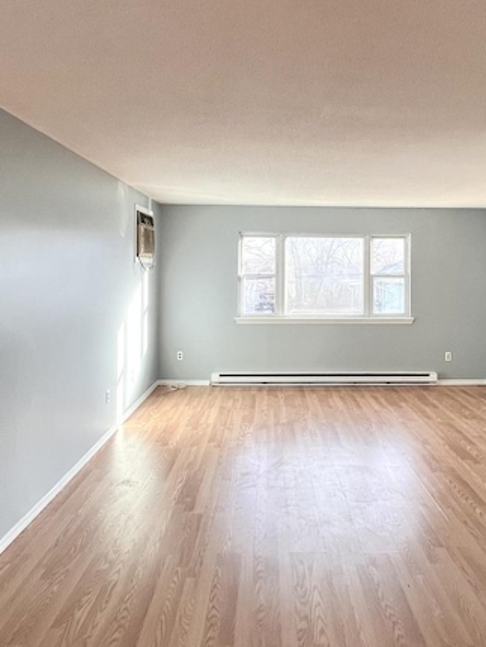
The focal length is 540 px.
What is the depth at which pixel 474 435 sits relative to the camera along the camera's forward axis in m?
5.01

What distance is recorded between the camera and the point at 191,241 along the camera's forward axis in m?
7.07

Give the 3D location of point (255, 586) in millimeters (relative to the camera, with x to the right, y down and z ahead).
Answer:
(75, 1215, 2740)

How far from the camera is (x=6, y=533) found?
10.5ft

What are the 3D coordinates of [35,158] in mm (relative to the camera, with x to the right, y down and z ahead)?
(-1239, -1016, 3312)

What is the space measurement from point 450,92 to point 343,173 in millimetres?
2192

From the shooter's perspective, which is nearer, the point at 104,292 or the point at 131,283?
the point at 104,292

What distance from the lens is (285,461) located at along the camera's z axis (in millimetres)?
4493

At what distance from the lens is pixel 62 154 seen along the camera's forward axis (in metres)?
3.73

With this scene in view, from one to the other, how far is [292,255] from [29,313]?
14.2ft

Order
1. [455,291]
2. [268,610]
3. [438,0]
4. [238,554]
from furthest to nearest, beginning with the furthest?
1. [455,291]
2. [238,554]
3. [268,610]
4. [438,0]

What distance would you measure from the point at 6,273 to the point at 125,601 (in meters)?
1.72

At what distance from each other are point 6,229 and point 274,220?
4438 mm

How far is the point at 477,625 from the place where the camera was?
2.37 metres

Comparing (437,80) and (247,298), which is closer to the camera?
(437,80)

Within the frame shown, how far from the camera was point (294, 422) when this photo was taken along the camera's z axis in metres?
5.62

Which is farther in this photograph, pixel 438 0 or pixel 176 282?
pixel 176 282

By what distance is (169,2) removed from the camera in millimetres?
1546

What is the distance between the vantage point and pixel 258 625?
2444 mm

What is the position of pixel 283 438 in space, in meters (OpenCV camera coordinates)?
(0.40, 1.01, 5.10)

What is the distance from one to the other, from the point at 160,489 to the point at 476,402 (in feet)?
13.0

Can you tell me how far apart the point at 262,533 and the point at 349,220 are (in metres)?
4.66

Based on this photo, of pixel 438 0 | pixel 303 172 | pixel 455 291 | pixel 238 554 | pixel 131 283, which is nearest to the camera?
pixel 438 0
